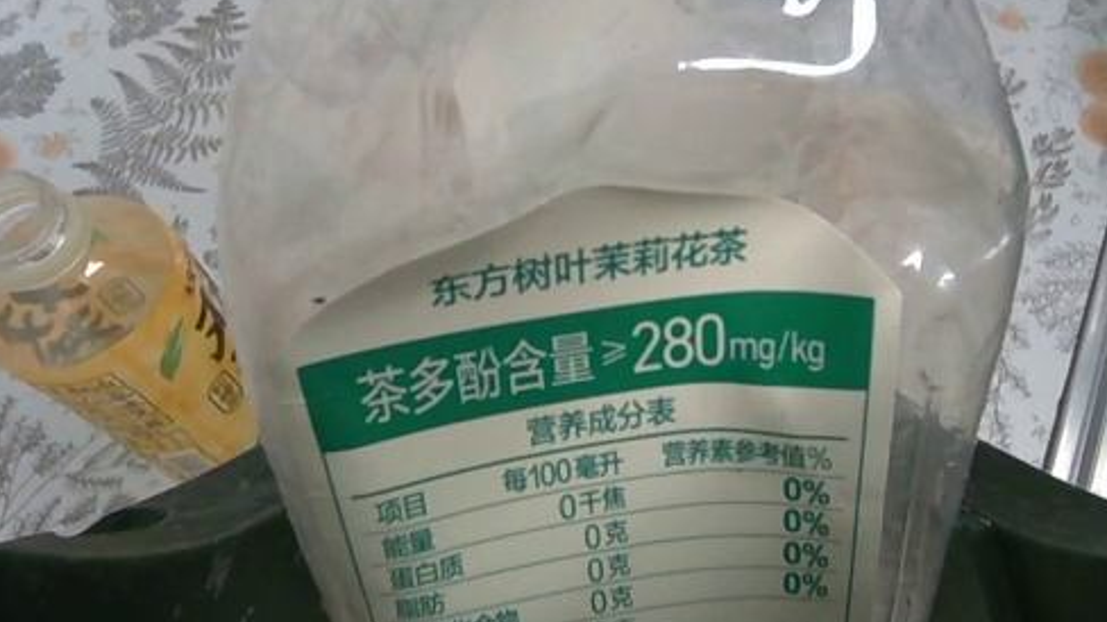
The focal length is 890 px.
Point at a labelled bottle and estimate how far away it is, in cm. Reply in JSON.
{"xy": [94, 303], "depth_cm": 25.6}
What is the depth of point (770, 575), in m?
0.07
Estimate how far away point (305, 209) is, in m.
0.07
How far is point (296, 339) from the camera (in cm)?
6.4
